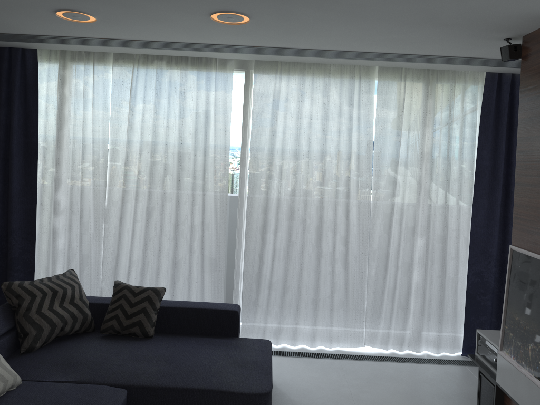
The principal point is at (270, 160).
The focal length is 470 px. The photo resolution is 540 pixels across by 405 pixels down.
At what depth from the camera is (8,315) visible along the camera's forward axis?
10.3 feet

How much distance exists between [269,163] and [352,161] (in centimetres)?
75

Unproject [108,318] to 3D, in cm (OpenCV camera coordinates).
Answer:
(-118, 116, 342)

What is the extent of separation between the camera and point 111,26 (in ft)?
10.7

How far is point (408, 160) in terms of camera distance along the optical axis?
13.8 ft

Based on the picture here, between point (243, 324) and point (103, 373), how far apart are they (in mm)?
1573

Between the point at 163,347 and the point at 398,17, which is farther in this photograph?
the point at 163,347

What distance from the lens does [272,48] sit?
12.1ft

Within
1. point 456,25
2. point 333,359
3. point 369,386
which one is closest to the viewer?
point 456,25

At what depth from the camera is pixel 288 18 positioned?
113 inches

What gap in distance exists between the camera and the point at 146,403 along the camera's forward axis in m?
2.75

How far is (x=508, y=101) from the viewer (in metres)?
4.22

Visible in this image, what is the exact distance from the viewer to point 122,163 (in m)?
4.29

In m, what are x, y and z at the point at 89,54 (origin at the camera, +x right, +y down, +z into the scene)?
(-1.63, -0.96, 4.21)

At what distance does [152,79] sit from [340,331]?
2860 millimetres

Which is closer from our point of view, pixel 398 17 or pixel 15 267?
pixel 398 17

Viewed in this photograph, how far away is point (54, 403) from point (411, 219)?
10.1ft

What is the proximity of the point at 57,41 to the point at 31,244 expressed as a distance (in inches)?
71.7

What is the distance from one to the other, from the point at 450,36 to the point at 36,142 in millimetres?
3523

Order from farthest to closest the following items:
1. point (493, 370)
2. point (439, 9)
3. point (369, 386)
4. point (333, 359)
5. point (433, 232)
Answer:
1. point (433, 232)
2. point (333, 359)
3. point (369, 386)
4. point (493, 370)
5. point (439, 9)

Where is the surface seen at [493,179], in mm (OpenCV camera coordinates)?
(2006, 167, 4173)

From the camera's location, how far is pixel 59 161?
4.21 m
